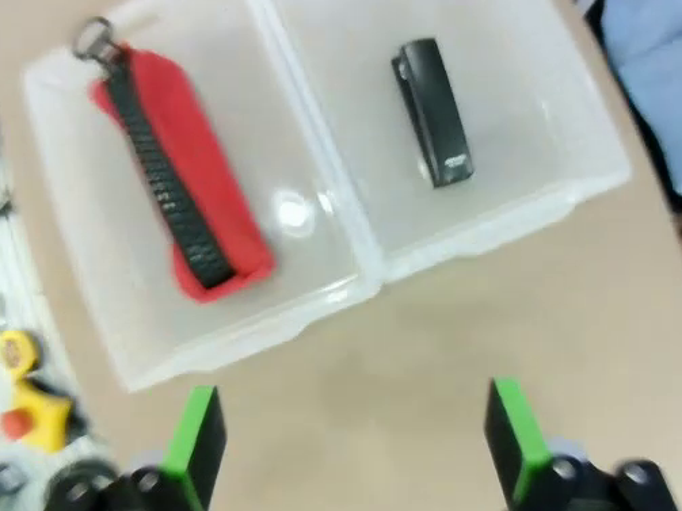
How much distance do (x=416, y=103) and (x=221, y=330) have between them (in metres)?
0.249

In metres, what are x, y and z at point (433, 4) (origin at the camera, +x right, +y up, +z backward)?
(0.084, 0.230, -0.408)

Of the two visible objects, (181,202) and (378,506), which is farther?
(378,506)

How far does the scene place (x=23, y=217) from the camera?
1.415 feet

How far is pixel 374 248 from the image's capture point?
1.129 feet

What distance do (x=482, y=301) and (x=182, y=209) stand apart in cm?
25.5

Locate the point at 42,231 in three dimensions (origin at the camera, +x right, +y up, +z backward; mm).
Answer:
(-298, 24, -431)

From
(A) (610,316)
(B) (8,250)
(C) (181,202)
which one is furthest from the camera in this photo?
(B) (8,250)

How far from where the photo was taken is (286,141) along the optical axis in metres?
0.415

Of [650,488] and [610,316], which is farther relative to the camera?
[610,316]

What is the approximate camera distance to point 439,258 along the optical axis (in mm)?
340

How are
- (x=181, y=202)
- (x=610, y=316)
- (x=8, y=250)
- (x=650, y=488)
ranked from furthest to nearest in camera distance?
(x=8, y=250) > (x=610, y=316) > (x=181, y=202) > (x=650, y=488)

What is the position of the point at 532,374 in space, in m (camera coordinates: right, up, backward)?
(0.169, -0.106, -0.407)

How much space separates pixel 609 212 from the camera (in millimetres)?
404

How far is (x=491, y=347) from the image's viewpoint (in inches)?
16.11

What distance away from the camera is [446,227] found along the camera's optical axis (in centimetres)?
40.8

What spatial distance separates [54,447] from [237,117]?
0.469m

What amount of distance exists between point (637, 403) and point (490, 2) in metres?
0.405

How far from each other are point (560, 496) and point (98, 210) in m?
0.420

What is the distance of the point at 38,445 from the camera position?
1.675 feet

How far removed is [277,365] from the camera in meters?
0.419

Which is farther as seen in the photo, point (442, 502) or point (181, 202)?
point (442, 502)

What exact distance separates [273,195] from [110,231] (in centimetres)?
15.2
